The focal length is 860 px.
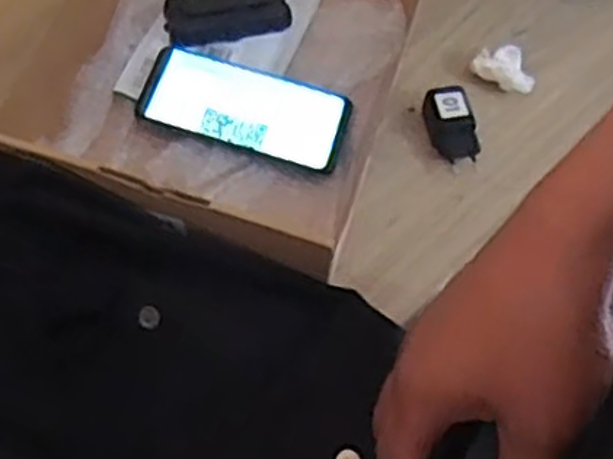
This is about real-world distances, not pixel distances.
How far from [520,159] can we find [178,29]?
305mm

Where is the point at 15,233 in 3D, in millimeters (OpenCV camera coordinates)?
(-200, 3, 580)

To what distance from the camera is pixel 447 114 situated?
695mm

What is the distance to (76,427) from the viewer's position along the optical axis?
1.778ft

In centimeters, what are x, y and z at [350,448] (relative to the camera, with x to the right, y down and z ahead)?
(2.5, 12.9, 53.4)

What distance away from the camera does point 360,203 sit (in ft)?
2.221

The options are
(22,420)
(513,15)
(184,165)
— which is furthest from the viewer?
(513,15)

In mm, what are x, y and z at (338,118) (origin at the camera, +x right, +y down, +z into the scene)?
(26, -92, 706)

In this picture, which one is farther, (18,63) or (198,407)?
(18,63)

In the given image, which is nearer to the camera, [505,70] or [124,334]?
[124,334]

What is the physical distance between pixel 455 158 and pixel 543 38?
159 millimetres

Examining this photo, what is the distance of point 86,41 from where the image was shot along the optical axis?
2.388 ft

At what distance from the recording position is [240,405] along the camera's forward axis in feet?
1.817

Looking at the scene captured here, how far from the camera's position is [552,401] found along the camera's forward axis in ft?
1.059

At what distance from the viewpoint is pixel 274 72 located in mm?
719

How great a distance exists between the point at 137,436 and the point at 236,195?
0.213 m

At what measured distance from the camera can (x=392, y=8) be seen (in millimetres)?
759

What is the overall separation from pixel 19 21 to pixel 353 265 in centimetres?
36.1

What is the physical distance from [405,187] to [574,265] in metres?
0.382

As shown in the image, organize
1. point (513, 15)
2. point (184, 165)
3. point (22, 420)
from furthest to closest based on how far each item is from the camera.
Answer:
1. point (513, 15)
2. point (184, 165)
3. point (22, 420)

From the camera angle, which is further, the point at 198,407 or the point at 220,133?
the point at 220,133

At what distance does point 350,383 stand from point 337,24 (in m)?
0.338

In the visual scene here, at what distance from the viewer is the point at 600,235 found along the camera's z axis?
1.023ft
